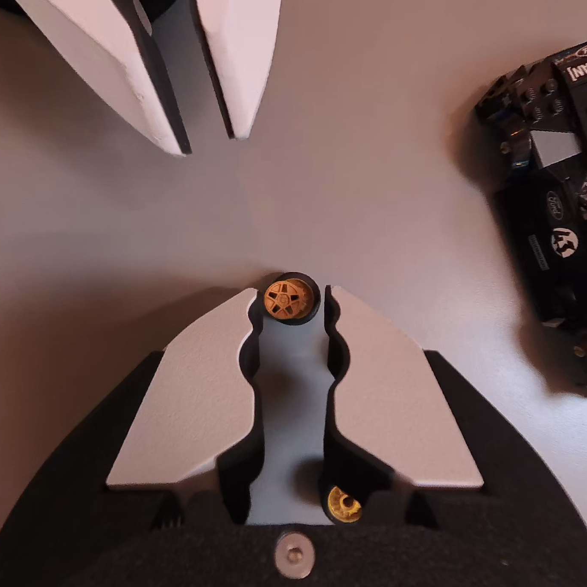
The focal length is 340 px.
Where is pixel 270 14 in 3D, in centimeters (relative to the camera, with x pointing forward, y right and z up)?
(7.7, -0.5, 5.9)

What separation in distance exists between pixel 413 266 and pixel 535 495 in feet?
0.383

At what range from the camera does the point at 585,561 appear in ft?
0.162

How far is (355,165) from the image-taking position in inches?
6.54

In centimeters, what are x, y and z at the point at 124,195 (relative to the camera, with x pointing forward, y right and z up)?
(16.6, -8.0, 4.6)

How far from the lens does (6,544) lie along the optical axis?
52mm

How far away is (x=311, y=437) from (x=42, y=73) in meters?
0.213

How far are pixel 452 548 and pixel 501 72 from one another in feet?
0.650

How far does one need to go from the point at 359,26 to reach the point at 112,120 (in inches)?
4.86

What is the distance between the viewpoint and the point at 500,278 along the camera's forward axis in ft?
0.536

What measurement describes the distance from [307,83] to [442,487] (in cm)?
17.2

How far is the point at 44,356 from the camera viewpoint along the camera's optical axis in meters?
0.163

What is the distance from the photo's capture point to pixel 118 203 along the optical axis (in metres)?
0.166

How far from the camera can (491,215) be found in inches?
6.48

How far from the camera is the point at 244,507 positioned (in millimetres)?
157

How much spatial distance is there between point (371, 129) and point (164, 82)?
0.365 ft

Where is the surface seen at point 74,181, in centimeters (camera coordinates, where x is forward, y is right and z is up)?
(16.6, -10.3, 5.2)

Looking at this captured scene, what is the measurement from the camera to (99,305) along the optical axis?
164 millimetres
